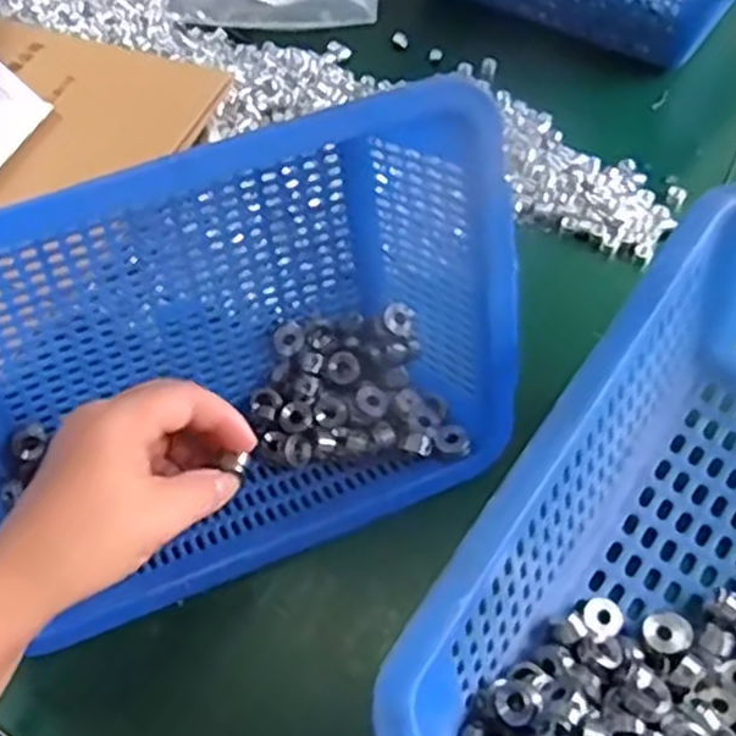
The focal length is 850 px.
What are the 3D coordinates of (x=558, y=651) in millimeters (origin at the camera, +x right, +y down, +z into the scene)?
(94, 141, 433)

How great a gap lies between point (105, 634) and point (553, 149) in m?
0.477

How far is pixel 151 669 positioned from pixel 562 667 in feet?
0.675

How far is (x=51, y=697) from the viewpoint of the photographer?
1.366 ft

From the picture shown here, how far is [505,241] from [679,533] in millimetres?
193

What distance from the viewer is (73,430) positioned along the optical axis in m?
0.364

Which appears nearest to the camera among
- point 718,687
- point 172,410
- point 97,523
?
point 97,523

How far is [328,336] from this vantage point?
520mm

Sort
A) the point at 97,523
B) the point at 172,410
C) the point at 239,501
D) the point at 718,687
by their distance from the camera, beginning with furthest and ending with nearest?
the point at 239,501 → the point at 718,687 → the point at 172,410 → the point at 97,523

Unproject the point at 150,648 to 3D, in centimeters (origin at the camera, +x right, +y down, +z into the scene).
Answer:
(-11.4, 14.7, 43.3)

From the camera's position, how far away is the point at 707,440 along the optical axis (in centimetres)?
51.5

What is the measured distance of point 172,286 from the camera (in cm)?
47.4

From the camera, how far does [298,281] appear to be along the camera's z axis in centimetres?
50.3

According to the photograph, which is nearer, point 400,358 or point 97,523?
point 97,523

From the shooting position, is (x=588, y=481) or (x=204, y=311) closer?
(x=588, y=481)

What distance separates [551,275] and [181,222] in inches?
11.85

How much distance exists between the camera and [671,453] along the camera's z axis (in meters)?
0.508

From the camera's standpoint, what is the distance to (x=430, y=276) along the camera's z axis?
18.89 inches

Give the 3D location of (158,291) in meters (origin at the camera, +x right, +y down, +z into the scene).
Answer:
(-0.118, -0.043, 0.471)

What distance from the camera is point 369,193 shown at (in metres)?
0.479

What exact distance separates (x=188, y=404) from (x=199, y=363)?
120 mm

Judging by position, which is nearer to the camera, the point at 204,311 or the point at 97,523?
the point at 97,523

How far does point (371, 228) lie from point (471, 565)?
215 mm
